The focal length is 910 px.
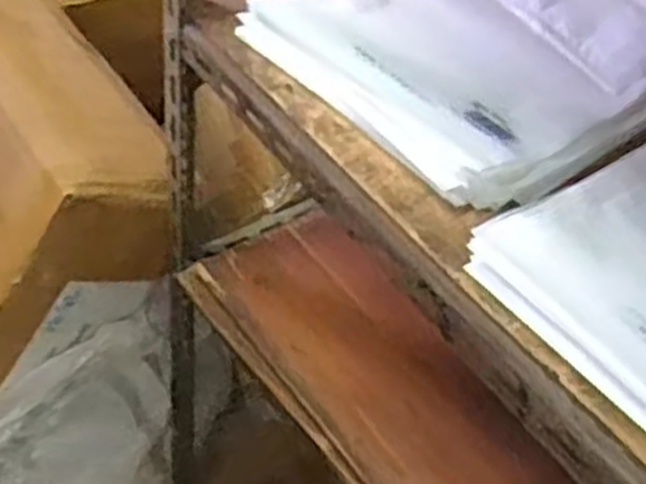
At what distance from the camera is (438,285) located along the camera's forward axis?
2.152ft

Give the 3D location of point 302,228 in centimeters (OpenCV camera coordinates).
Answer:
(-2.4, -1.7, 109.7)

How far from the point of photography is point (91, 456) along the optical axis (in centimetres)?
123.1

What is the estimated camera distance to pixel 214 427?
1479 millimetres

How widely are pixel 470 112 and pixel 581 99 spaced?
114mm

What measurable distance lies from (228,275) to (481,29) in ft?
1.329

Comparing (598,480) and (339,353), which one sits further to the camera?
(339,353)

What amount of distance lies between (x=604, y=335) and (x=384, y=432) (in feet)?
1.183

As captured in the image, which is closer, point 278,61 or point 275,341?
point 278,61

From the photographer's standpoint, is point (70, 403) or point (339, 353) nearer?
point (339, 353)

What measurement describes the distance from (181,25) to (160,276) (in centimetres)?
39.2

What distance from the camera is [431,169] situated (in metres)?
0.705

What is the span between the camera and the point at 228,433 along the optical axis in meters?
1.472

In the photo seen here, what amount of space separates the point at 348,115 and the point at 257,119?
0.319 ft

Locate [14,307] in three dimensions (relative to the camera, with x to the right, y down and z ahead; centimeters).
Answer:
(-34.8, 7.4, 104.2)

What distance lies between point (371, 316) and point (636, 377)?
46.5cm

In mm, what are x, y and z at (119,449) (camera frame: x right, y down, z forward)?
(-274, 280, 1237)

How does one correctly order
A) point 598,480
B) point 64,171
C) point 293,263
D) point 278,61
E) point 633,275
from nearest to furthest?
point 598,480
point 633,275
point 278,61
point 64,171
point 293,263

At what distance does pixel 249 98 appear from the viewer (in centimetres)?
81.2

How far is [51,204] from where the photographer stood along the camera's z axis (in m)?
0.963

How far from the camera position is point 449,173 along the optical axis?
690 millimetres

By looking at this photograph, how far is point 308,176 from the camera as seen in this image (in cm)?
77.4

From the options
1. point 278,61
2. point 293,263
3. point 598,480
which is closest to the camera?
point 598,480
